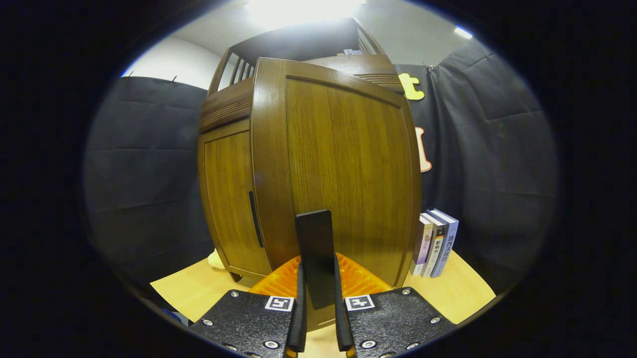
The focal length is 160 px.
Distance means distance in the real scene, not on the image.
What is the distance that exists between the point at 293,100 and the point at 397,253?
11.00 inches

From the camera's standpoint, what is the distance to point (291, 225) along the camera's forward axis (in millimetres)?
145

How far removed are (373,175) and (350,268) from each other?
0.127 m

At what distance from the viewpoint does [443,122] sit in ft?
1.928

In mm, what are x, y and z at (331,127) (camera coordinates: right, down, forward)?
(14, -71, 169)

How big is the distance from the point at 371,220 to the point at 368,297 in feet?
0.447

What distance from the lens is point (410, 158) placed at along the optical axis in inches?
8.05

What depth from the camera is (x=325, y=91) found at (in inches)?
6.35

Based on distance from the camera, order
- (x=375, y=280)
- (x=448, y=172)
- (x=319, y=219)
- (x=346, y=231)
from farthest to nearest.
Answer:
(x=448, y=172) → (x=346, y=231) → (x=319, y=219) → (x=375, y=280)

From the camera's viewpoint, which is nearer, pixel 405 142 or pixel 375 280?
pixel 375 280

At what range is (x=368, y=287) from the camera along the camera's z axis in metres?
0.083

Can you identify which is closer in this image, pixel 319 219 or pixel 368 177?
pixel 319 219

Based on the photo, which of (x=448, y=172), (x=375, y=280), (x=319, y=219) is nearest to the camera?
(x=375, y=280)

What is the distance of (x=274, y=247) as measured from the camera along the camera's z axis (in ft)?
0.444

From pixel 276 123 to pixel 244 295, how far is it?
6.13 inches

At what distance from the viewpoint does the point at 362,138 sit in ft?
0.599

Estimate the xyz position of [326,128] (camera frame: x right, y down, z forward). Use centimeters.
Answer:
(0.8, -6.8, 16.7)

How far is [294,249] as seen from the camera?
0.143 metres

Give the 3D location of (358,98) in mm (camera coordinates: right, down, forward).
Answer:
(50, -124, 176)

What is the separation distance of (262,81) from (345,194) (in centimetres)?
16.8

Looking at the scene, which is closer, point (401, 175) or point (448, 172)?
point (401, 175)

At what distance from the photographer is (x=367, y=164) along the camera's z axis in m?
0.187

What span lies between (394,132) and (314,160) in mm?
126
